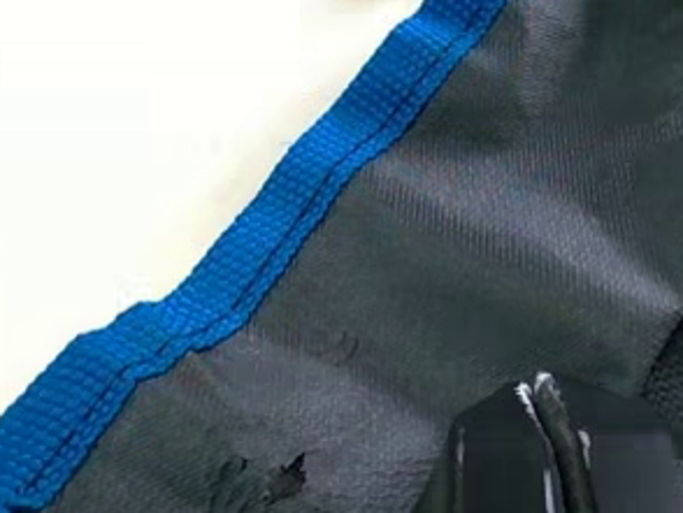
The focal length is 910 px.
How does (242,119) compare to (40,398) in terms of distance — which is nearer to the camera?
(40,398)

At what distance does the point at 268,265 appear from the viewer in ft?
0.38

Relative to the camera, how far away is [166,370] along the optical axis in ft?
0.35

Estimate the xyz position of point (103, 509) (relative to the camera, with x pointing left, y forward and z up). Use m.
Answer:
(0.025, 0.096, -0.026)

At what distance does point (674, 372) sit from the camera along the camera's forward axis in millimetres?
97

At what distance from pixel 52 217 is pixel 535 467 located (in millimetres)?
87

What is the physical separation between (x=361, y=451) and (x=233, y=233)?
36 mm

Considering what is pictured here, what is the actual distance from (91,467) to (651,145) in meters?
0.08

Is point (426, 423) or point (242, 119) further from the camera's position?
point (242, 119)

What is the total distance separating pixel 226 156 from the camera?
136mm

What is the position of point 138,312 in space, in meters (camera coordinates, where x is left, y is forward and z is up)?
(0.024, 0.112, -0.007)

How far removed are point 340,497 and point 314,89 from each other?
2.76 inches

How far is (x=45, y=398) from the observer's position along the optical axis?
4.10 inches

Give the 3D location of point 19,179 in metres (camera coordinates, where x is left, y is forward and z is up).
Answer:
(0.047, 0.141, 0.011)

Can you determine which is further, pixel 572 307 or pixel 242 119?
pixel 242 119

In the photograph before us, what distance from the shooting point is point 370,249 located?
4.49 inches

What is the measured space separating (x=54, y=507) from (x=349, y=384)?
0.110 ft

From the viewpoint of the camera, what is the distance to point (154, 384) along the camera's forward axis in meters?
0.10

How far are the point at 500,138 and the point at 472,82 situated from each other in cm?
1.0

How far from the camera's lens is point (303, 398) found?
0.10 meters

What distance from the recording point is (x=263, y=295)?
11.3cm
